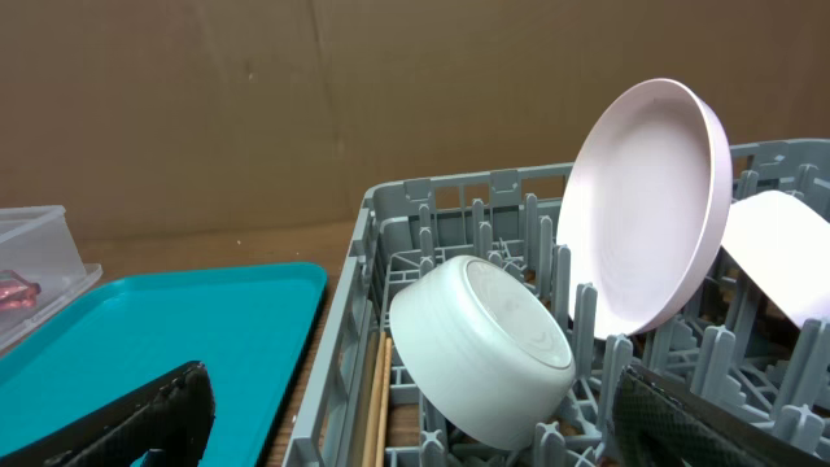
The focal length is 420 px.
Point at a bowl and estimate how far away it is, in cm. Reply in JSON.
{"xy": [483, 348], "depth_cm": 20.8}
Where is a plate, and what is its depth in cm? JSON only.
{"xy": [649, 201], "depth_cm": 30.1}
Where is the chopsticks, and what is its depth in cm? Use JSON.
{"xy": [378, 402], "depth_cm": 29.2}
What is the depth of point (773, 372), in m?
0.280
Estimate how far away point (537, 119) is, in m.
0.568
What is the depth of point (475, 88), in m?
0.557
